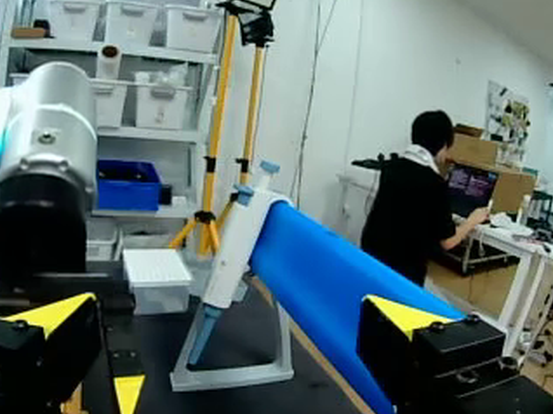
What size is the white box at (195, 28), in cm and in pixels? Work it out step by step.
Actual size ≈ 26.3 cm
Edge pixels: (167, 26), (218, 31)
Size in the image = √((218 - 167)² + (31 - 26)²) = 51 px
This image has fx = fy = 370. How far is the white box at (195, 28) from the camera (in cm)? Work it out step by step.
Depth = focal length × actual size / size in the image = 370 × 26.3 / 51 = 190.8 cm
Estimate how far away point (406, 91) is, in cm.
295.0
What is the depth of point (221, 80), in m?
1.764
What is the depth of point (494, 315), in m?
1.935
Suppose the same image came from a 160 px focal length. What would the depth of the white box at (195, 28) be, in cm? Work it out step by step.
Depth = focal length × actual size / size in the image = 160 × 26.3 / 51 = 82.5 cm
